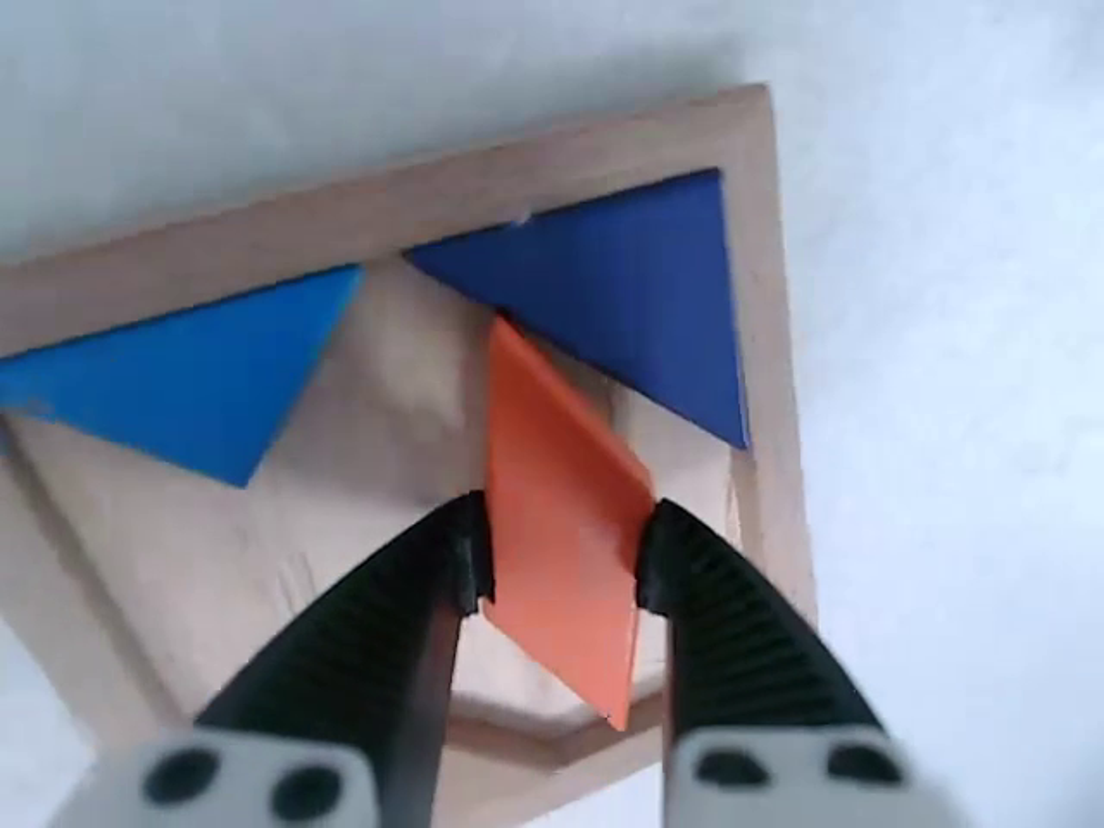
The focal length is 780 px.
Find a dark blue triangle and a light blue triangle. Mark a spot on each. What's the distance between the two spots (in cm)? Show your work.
Dark blue triangle: at (621, 294), depth ≈ 12.1 cm
Light blue triangle: at (192, 370), depth ≈ 10.8 cm
Offset across the image ≈ 6.2 cm
Depth offset = 12.1 - 10.8 = 1.3 cm
Total distance = √(offset across the image² + depth offset²) = √(6.2² + 1.3²) = 6.3 cm
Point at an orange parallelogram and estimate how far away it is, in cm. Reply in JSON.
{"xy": [552, 433], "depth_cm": 12.1}
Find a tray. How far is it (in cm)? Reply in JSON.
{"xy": [520, 173], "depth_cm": 11.2}
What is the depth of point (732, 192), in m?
0.122
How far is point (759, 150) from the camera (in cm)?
12.1
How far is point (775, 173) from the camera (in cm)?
12.3
